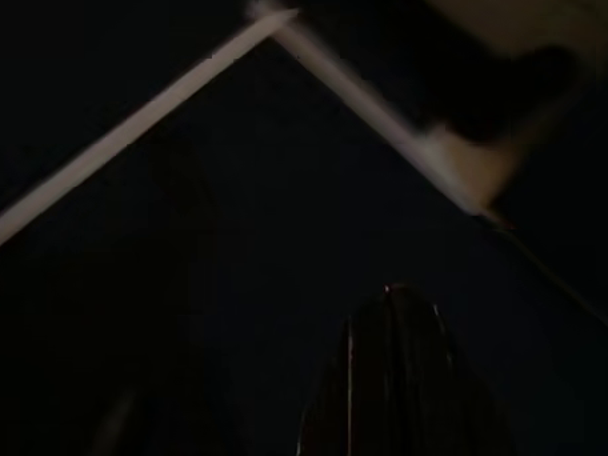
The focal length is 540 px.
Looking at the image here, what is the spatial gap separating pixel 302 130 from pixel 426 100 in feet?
0.398

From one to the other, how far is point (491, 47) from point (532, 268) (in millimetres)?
224

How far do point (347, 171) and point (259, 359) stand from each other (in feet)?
0.586

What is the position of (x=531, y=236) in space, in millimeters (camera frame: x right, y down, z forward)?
(186, 7, 427)

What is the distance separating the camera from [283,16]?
529mm

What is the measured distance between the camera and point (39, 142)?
502mm

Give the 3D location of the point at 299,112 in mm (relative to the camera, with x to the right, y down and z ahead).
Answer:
(-4, -108, 499)

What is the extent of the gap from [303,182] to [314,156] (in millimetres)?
26

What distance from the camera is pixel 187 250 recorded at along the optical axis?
47.0 centimetres

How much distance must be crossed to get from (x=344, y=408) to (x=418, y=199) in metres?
0.408

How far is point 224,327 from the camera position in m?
0.451

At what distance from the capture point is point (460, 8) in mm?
528

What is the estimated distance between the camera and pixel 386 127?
0.492 m

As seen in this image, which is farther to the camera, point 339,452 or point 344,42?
point 344,42

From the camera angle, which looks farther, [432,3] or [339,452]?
[432,3]

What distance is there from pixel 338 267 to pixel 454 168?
13.9 centimetres

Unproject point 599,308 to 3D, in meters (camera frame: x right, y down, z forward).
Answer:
(0.243, 0.067, 0.426)

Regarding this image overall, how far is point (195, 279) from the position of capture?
464 mm

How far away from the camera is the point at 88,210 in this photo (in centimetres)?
48.4

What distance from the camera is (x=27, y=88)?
51.6cm
